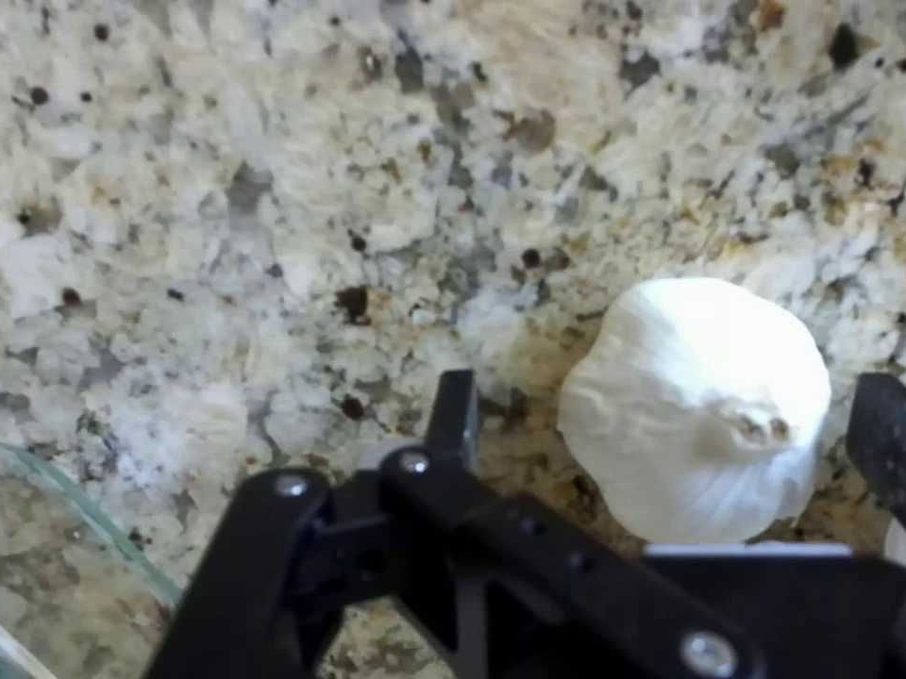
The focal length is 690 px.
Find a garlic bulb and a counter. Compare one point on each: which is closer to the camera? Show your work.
Garlic bulb: at (694, 410), depth ≈ 13.4 cm
Counter: at (212, 226), depth ≈ 16.9 cm
Comparison: 13.4 < 16.9
Answer: garlic bulb
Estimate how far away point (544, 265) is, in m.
0.169
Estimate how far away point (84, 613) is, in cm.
20.7
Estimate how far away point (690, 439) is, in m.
0.136
